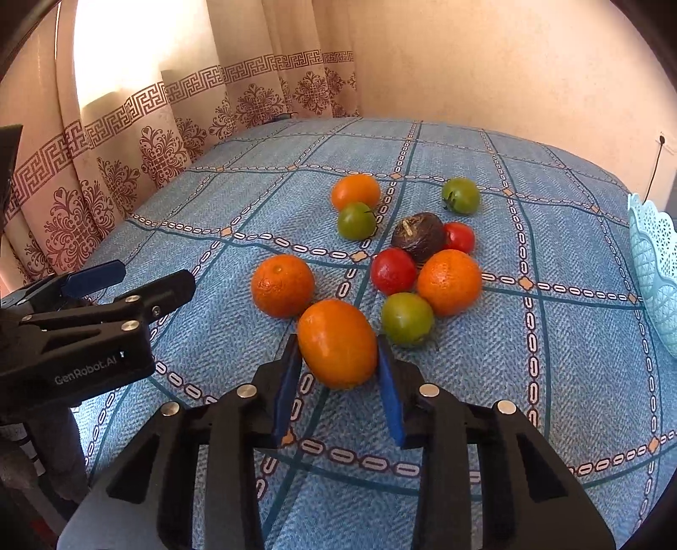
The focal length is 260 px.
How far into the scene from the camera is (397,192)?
240mm

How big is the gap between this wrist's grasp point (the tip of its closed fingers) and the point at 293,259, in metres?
0.060

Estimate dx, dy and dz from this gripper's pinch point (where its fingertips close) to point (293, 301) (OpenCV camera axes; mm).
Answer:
(-25, -23, 15)

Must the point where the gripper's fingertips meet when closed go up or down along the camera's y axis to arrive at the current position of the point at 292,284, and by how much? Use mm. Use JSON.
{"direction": "up", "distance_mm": 33}

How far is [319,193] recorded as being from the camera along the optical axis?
0.818 ft

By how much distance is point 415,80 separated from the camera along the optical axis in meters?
0.788

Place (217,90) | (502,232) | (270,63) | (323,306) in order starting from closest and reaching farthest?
(323,306), (502,232), (217,90), (270,63)

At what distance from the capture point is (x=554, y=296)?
0.136m

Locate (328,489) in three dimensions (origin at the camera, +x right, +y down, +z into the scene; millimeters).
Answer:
(-3, 97, 90)

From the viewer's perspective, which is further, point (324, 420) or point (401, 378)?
point (324, 420)

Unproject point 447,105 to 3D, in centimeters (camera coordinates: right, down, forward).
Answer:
(45.4, -69.7, 81.5)

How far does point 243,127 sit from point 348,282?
623 mm

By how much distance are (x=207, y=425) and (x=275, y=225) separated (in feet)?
0.577

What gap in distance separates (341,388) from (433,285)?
0.230ft

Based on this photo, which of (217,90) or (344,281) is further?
(217,90)

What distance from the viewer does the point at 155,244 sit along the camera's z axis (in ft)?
0.771

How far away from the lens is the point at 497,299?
5.75 inches

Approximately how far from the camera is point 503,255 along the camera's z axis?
6.63 inches

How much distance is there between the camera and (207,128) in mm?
439

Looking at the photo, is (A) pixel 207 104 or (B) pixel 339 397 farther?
(A) pixel 207 104

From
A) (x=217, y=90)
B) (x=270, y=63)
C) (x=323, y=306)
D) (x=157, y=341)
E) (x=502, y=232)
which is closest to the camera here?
(x=323, y=306)

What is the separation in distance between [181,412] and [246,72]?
0.706 metres

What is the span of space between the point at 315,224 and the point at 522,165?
298 millimetres

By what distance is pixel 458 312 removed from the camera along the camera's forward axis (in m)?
0.134

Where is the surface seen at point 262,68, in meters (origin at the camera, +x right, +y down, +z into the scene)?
(-0.178, -0.512, 0.464)

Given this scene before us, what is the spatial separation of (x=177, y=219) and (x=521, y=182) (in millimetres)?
403

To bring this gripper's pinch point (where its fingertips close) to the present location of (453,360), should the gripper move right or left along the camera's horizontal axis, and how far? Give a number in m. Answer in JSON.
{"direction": "right", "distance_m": 0.063}
